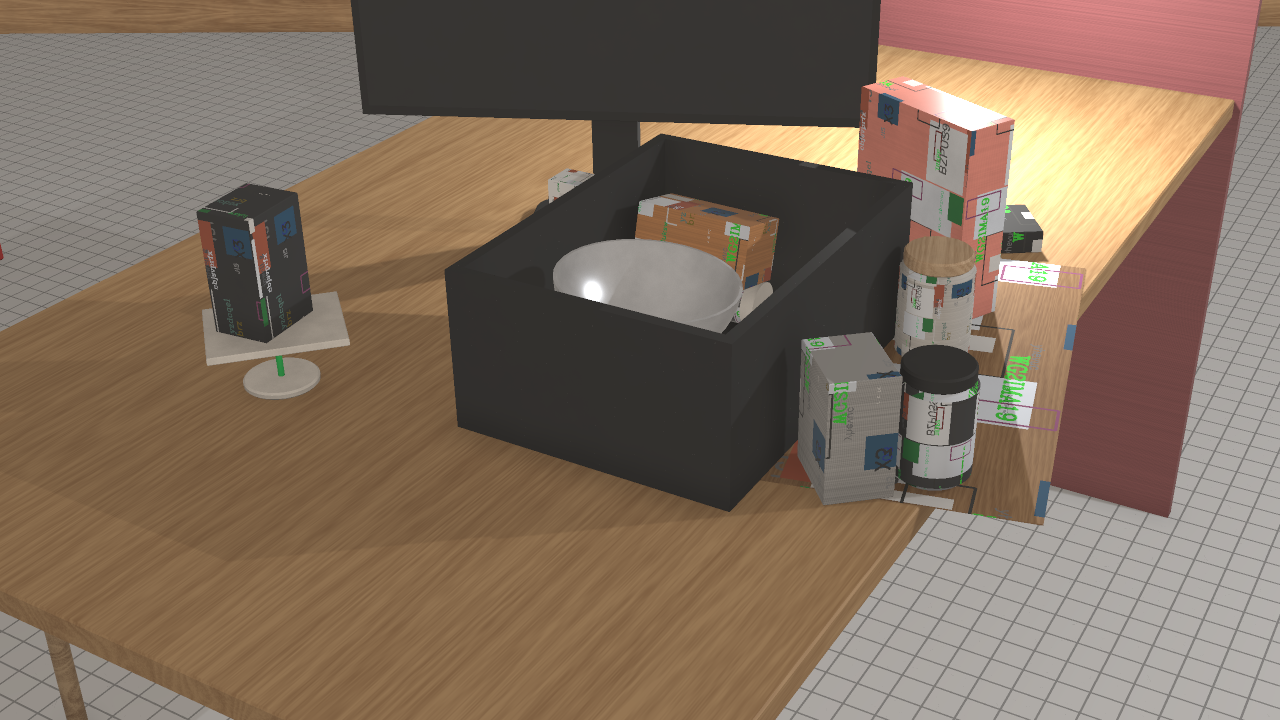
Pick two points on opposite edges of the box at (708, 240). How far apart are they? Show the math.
True size ~ 14.9 cm
Opposite edges: (637, 224), (773, 256)
Size in the image = sqrt((773 - 637)**2 + (256 - 224)**2) = 140 px
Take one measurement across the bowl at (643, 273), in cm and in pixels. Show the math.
True size ~ 17.5 cm
Opposite edges: (566, 254), (740, 298)
Size in the image = sqrt((740 - 566)**2 + (298 - 254)**2) = 179 px
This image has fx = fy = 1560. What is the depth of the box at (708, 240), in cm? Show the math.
Depth = focal length * true size / size in the image = 1560 * 14.9 / 140 = 166.0 cm
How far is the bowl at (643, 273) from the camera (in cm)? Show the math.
Depth = focal length * true size / size in the image = 1560 * 17.5 / 179 = 152.5 cm
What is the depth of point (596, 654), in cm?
122.2
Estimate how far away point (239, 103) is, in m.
4.573
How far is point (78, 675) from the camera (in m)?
2.346
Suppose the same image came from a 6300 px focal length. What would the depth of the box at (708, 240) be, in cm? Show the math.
Depth = focal length * true size / size in the image = 6300 * 14.9 / 140 = 670.5 cm
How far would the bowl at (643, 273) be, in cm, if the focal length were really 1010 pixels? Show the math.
Depth = focal length * true size / size in the image = 1010 * 17.5 / 179 = 98.7 cm
